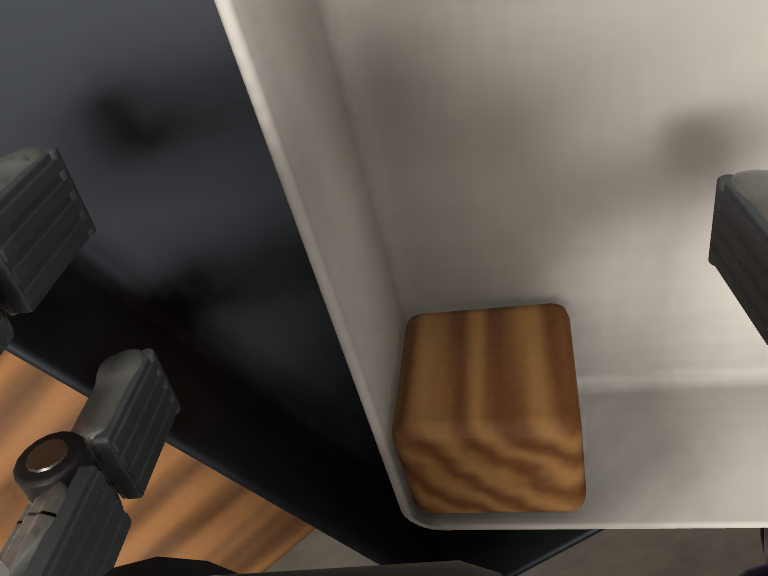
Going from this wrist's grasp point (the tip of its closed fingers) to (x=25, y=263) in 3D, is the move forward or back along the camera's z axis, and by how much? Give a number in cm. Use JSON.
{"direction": "back", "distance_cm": 2.7}

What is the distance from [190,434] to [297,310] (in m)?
0.050

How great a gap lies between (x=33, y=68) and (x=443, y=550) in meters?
0.222

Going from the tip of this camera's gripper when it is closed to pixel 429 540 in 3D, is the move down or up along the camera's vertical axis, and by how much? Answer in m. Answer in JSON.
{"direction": "down", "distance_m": 0.107}

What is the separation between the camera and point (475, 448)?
0.183 meters

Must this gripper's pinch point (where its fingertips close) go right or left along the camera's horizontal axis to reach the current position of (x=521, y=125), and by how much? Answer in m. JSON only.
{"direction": "right", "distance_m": 0.030}

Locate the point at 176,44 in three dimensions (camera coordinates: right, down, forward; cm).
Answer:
(-5.0, -5.8, 16.8)

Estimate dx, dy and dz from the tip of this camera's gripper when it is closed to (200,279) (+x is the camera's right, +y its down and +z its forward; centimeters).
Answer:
(-5.9, 0.4, 5.6)

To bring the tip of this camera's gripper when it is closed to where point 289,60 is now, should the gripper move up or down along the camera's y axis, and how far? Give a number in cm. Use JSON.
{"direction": "up", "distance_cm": 3.7}

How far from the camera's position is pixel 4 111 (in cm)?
17.2

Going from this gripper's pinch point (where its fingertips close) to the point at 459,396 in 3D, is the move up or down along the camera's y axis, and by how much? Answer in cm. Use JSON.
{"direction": "down", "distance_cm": 3.6}

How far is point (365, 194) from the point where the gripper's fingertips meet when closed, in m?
0.038

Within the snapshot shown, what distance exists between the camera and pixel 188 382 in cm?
21.0

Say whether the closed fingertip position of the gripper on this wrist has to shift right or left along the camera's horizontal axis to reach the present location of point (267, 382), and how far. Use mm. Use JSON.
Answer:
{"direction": "left", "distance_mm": 44}

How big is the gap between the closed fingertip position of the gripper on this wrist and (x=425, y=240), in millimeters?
52

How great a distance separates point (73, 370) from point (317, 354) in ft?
0.268

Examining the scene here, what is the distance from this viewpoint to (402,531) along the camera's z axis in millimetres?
264

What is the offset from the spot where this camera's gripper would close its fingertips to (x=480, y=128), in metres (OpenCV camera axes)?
(0.020, -0.034, 0.025)

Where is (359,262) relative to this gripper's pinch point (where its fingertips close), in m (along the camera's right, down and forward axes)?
(-0.010, 0.001, 0.021)

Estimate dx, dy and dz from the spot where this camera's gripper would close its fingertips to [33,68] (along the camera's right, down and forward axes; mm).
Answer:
(-87, -45, 13)
